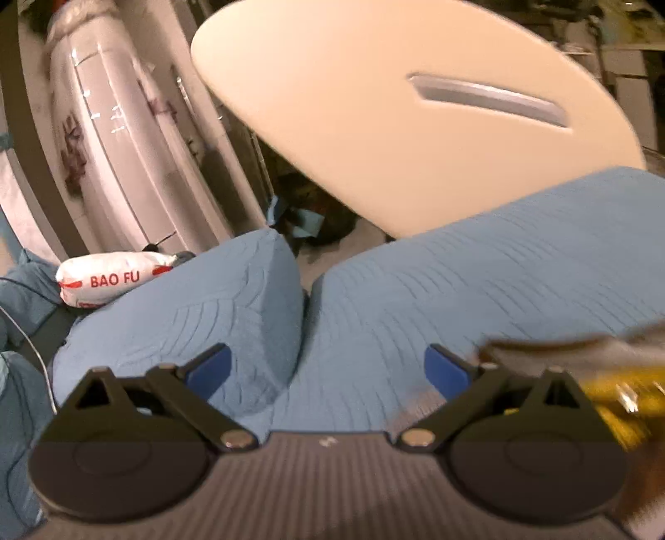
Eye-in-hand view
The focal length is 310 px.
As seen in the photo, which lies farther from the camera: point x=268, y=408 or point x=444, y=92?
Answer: point x=444, y=92
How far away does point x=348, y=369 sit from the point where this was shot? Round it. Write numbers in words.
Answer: thirty-four centimetres
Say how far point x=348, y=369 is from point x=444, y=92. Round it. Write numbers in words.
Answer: fifty-two centimetres
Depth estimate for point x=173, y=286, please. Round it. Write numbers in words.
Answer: forty-eight centimetres
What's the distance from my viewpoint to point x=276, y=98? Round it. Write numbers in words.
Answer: fifty-one centimetres
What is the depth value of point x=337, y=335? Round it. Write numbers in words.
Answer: forty centimetres
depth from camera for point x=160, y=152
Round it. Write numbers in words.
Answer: one hundred twenty-one centimetres
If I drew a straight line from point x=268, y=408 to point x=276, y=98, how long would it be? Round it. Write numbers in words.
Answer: fifty-three centimetres
